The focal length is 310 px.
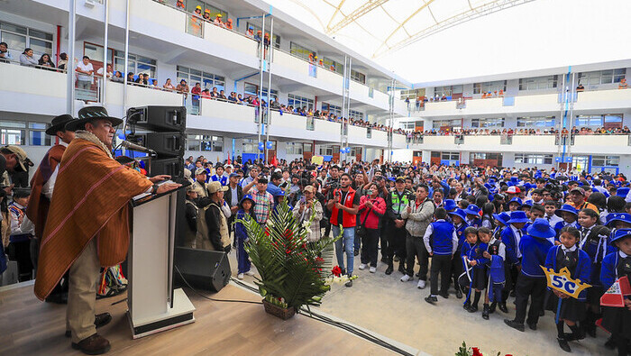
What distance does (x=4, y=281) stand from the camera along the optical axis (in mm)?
4176

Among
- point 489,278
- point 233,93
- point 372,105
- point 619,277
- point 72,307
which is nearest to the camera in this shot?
point 72,307

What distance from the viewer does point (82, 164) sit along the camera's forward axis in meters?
2.54

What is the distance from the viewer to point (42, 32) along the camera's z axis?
32.8 ft

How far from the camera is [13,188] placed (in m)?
5.27

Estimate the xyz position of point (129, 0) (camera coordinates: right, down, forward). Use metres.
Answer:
(-6.12, -5.84, 10.05)

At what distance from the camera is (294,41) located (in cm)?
1916

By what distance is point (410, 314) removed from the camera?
472 centimetres

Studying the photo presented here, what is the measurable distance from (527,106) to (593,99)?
13.2 ft

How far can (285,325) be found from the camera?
321 cm

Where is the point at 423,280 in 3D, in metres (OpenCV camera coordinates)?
(2.03, 1.94, 5.77)

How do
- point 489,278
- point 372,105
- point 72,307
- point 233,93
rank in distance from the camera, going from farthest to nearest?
point 372,105 → point 233,93 → point 489,278 → point 72,307

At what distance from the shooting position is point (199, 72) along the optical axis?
47.9ft

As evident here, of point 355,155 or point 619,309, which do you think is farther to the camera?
point 355,155

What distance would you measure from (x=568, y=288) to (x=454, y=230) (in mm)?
1824

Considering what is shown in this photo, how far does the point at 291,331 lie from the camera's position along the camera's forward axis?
3.12 m

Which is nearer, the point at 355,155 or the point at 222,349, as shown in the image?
the point at 222,349

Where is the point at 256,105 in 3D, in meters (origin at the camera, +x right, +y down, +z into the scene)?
(-2.86, -3.49, 14.80)

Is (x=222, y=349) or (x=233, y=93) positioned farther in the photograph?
(x=233, y=93)

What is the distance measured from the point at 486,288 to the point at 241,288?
3.92m

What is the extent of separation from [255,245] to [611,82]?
33056 mm

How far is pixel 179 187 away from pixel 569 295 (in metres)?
4.72

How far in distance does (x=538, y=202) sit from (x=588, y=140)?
20539 mm
